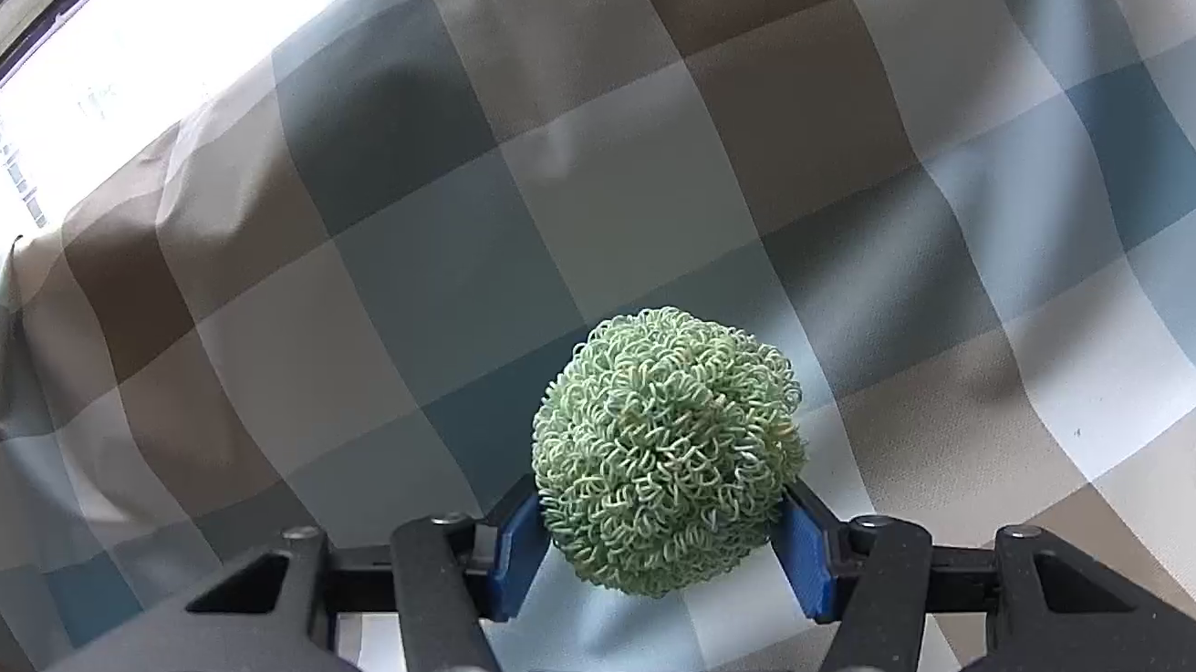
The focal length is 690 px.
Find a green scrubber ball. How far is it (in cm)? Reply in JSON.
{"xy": [670, 449], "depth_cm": 11.5}
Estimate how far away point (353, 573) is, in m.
0.08
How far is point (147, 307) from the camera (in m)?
0.20
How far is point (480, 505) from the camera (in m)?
0.23
